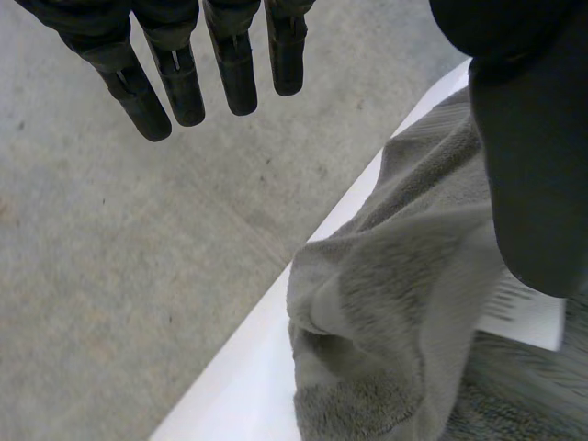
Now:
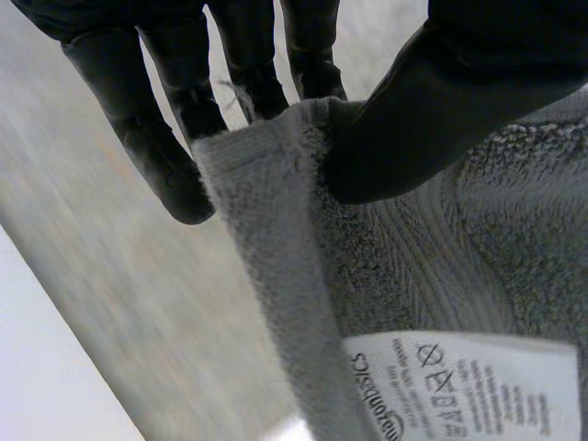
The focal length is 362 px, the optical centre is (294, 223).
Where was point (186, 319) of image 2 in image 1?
out of view
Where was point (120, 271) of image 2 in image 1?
out of view
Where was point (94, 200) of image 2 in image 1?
out of view
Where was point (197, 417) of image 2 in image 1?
out of view
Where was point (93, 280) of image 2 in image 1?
out of view
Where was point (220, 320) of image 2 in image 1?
[35, 336]
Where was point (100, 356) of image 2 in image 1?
out of view
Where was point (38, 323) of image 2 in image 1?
out of view
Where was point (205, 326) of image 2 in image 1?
[15, 350]
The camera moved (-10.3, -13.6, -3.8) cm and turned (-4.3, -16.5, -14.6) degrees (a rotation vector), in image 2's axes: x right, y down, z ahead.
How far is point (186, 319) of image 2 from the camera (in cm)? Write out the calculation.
In image 1: out of view, so can't triangulate
Depth by eye ≈ 65.7 cm
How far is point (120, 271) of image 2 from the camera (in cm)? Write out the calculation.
In image 1: out of view, so can't triangulate
Depth by eye ≈ 64.3 cm
